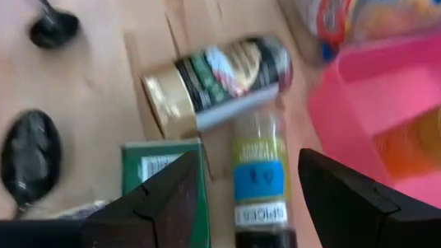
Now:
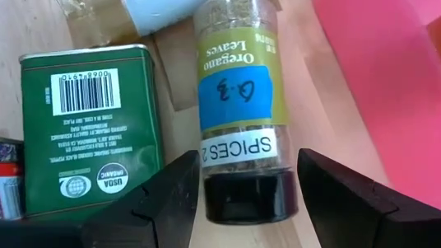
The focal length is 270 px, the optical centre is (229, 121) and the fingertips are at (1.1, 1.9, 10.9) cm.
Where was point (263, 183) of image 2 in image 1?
[277, 239]
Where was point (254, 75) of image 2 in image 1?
[273, 166]
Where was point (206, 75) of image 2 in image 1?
[241, 163]
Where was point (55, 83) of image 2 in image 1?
[144, 162]
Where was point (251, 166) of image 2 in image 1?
[270, 227]
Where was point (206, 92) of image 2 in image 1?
[241, 175]
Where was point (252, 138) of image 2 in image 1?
[271, 208]
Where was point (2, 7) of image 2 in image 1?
[97, 102]
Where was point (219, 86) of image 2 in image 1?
[251, 172]
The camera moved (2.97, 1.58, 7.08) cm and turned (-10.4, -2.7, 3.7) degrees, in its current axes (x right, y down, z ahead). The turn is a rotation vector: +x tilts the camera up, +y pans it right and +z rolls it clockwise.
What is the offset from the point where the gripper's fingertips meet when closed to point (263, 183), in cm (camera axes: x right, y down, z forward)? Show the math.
In image 1: (277, 239)
Lens distortion: small
Without the rotation = (277, 239) rotated by (10.4, 2.7, -3.7) degrees = (293, 182)
Parallax in x = 293 - 263 = 30 px
Pixels from centre = 293 - 229 = 64 px
Depth = (focal length * move right - pixels from centre * move ahead) / parallax = (270 * 2.97 - 64 * 7.08) / 30 = (801.9 - 453.12) / 30 = 348.78 / 30 = 11.6 cm
Right of the camera = (x - centre x) * depth / focal length = (263 - 229) * 11.6 / 270 = 1.5 cm
Down from the camera = (y - centre y) * depth / focal length = (183 - 121) * 11.6 / 270 = 2.7 cm
From the fingertips = (right, down, depth) - fingertips = (1.5, 2.7, 11.6) - (1.1, 1.9, 10.9) = (0.4, 0.8, 0.7) cm
Between the fingers? maybe
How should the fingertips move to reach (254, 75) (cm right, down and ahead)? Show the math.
In image 1: (273, 166)
Lens distortion: small
Without the rotation = (273, 166) rotated by (10.4, 2.7, -3.7) degrees = (287, 113)
Parallax in y = 113 - 75 = 38 px
Pixels from centre = 113 - 121 = -8 px
Depth = (focal length * move down - pixels from centre * move ahead) / parallax = (270 * 1.58 - (-8) * 7.08) / 38 = (426.6 - (-56.64)) / 38 = 483.24 / 38 = 12.7 cm
Right of the camera = (x - centre x) * depth / focal length = (254 - 229) * 12.7 / 270 = 1.2 cm
Down from the camera = (y - centre y) * depth / focal length = (75 - 121) * 12.7 / 270 = -2.2 cm
From the fingertips = (right, down, depth) - fingertips = (1.2, -2.2, 12.7) - (1.1, 1.9, 10.9) = (0.1, -4.1, 1.8) cm
Between the fingers? no
